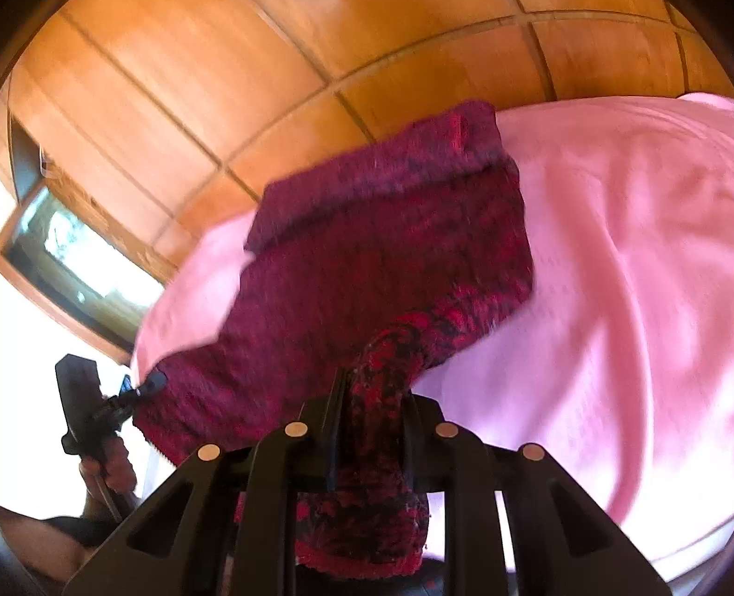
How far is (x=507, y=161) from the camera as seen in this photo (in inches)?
9.11

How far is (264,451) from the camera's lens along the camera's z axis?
6.5 cm

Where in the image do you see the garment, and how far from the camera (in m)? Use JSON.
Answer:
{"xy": [391, 255], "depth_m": 0.256}

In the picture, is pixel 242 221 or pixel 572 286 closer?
pixel 572 286

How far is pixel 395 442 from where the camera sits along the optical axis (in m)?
0.087

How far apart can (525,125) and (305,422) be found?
440 mm

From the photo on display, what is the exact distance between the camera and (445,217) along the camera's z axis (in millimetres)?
243

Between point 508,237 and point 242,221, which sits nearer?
point 508,237

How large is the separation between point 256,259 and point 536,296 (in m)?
0.393

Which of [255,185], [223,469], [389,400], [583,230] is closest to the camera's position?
[223,469]

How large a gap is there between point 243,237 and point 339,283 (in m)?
0.510

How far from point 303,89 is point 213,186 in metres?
0.436

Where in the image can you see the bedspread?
(623, 274)

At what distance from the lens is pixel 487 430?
0.486ft

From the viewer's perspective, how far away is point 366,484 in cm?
8.2

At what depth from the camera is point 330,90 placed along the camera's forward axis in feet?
1.524

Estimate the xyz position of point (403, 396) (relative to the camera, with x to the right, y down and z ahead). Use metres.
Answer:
(0.013, 0.035, 0.097)

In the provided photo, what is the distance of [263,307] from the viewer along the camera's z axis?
335 mm

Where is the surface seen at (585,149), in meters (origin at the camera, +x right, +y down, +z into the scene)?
(0.245, -0.170, 0.223)
